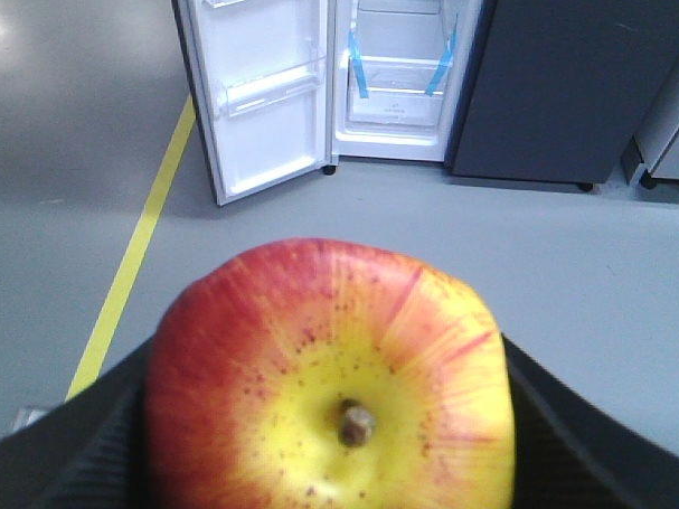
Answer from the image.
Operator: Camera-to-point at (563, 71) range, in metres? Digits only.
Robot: 1.40
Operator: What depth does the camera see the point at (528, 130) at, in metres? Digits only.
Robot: 1.56
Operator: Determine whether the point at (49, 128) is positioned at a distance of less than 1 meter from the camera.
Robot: no
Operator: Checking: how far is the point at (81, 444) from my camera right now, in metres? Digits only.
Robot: 0.08
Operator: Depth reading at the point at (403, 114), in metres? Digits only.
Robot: 1.69
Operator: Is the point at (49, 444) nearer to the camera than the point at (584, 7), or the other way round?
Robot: point at (49, 444)
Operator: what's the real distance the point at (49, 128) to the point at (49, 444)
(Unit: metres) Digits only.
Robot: 2.07
